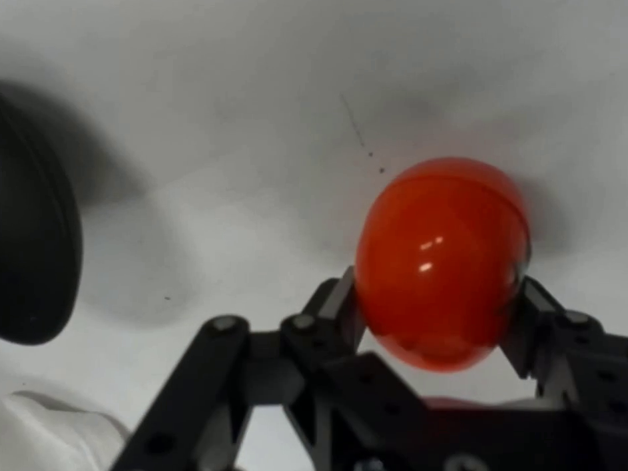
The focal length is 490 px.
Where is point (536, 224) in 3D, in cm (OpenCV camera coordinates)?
(7.5, -0.4, 16.3)

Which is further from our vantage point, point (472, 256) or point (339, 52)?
point (339, 52)

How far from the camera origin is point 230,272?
0.20m

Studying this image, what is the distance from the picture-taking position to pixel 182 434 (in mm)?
86

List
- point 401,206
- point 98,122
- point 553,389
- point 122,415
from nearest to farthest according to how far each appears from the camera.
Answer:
point 553,389 < point 401,206 < point 98,122 < point 122,415

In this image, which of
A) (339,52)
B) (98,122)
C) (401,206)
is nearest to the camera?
(401,206)

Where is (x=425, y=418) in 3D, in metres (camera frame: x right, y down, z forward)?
(0.019, 0.031, 0.083)

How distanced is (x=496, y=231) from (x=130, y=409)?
0.19m

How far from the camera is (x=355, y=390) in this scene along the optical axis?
3.60 inches

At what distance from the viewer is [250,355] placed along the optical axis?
4.42 inches

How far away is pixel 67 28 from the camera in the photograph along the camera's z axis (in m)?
0.18

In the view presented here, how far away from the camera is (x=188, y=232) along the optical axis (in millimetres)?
196

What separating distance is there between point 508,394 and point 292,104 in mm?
136

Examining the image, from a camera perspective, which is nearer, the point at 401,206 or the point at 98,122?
the point at 401,206

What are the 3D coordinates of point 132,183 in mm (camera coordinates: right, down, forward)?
(-71, -20, 194)

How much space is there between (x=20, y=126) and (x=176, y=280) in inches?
3.09

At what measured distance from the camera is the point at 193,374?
0.336 feet

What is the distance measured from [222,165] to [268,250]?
3.7cm

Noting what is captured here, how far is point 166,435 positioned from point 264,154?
11.2 centimetres

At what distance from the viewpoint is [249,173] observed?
0.18 meters

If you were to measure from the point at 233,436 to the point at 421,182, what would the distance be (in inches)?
3.18

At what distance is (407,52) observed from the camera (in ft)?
0.51

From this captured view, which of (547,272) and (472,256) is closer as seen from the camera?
(472,256)
